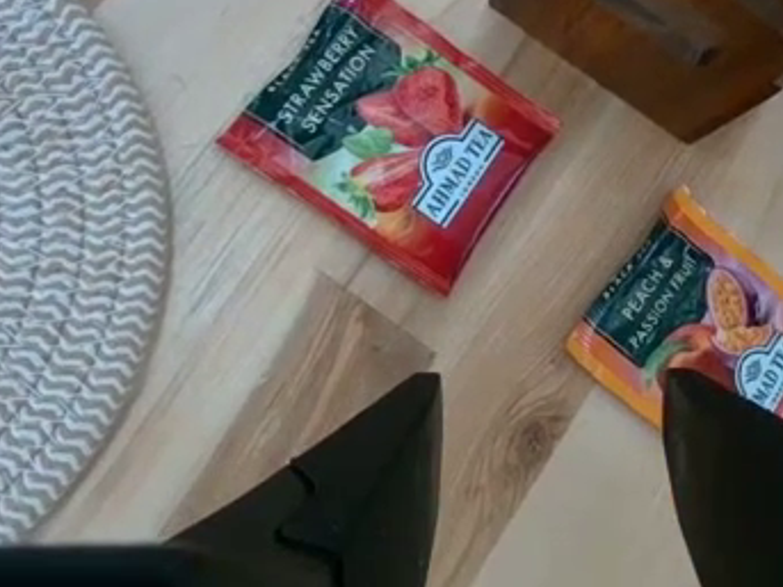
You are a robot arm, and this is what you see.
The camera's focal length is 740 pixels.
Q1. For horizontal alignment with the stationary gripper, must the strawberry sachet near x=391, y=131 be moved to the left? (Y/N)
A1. N

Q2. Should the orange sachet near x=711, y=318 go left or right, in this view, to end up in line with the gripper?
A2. left

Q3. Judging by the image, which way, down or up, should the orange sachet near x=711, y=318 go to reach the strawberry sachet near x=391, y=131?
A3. up

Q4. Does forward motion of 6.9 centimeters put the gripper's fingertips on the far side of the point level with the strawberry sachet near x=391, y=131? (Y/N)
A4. N

